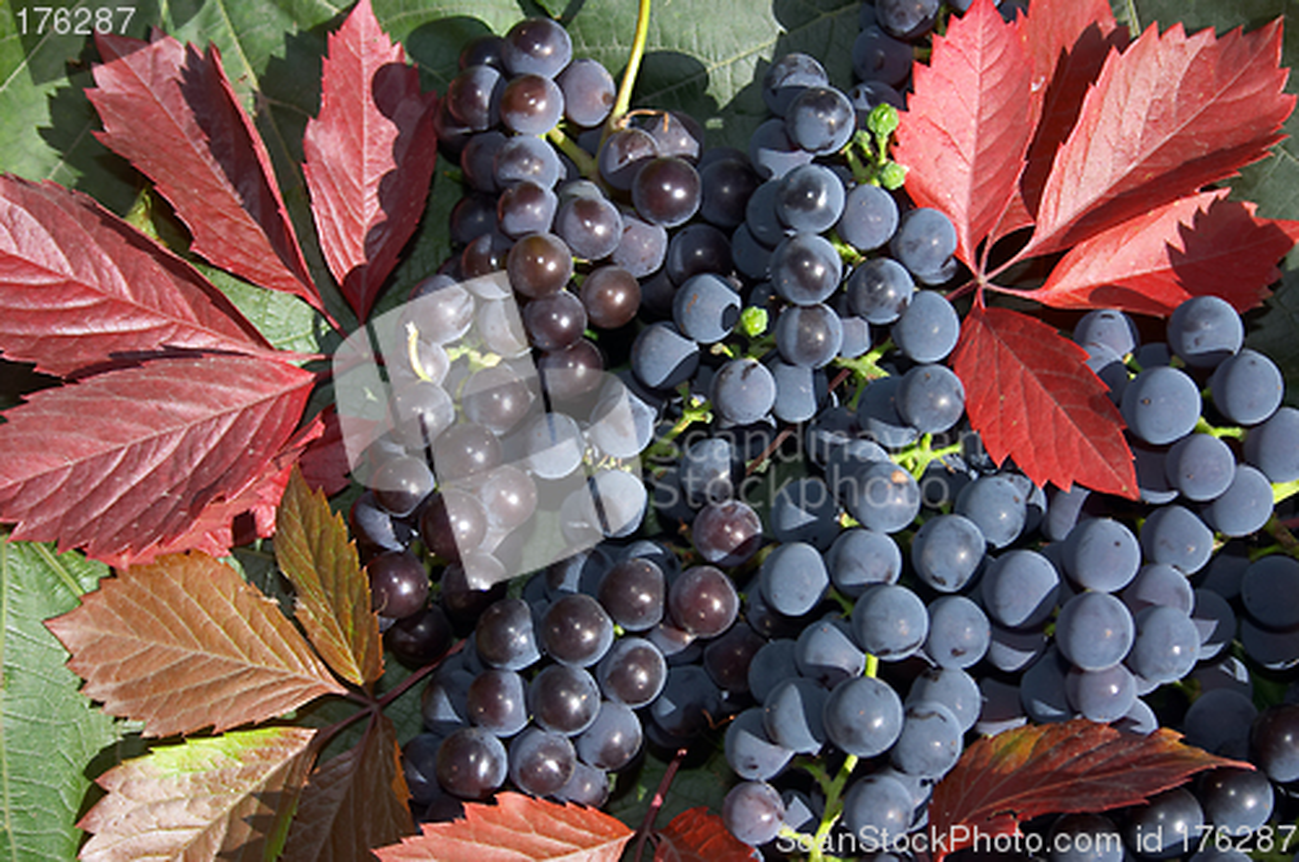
<question>What's the minimum gripper opening that fits around the blue grape at pixel (1019, 590), in centimetres?</question>
<answer>1.4 cm</answer>
